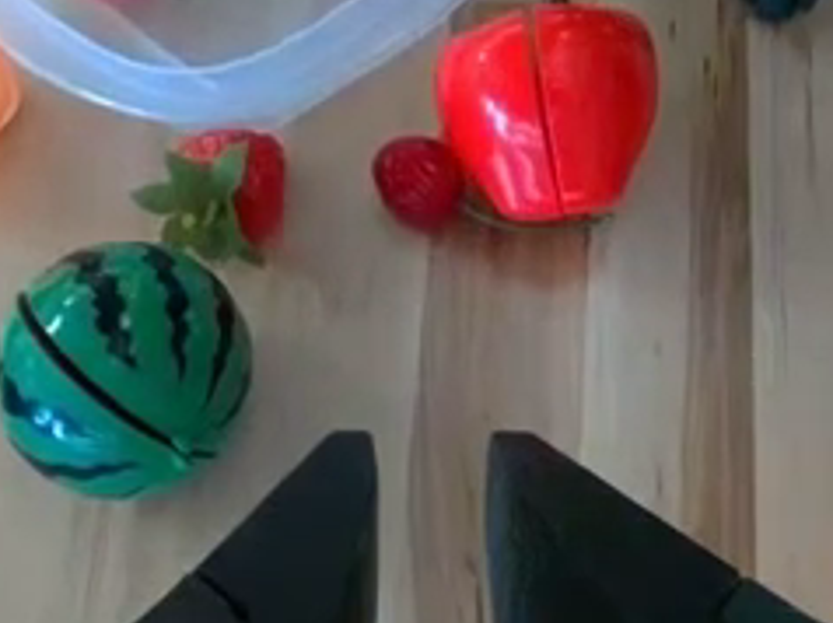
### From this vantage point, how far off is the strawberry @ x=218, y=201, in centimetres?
Estimated at 30.1 cm.

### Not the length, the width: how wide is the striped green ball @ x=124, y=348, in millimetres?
roughly 55 mm

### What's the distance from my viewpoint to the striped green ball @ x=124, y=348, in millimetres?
Maybe 251 mm.

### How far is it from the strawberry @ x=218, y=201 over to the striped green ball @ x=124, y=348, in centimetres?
Close to 6.4 cm.

